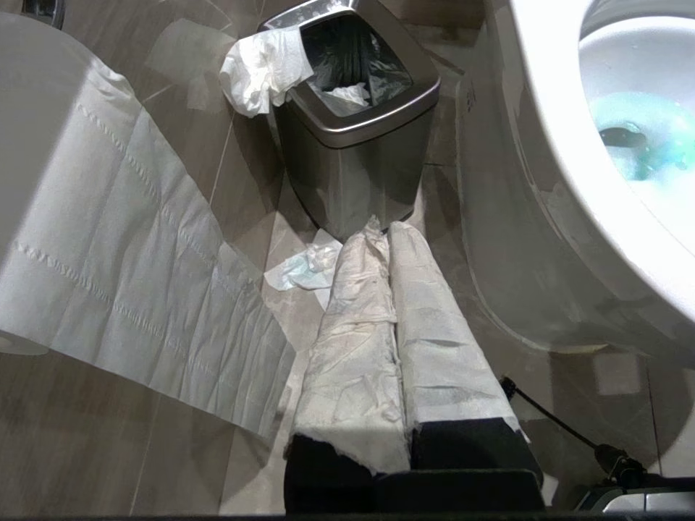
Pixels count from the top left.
Input: What's the camera's distance to the surface at (99, 329)? Report lengths in cm.
Output: Around 17.9cm
Input: Which one is deeper in the image, the surface at (36, 398) or the surface at (231, 153)?
Output: The surface at (231, 153)
Input: Which is the far one, the surface at (337, 183) or the surface at (69, 417)?
Output: The surface at (337, 183)
Input: How far does the camera sit from the surface at (238, 438)? Report lengths in cm.
Output: Around 69.5cm
Input: how about the surface at (217, 142), is it farther than 130cm from the camera
Output: No
Input: The surface at (217, 142) from the surface at (238, 438), distance? Report lengths in cm.
Output: Around 43.5cm
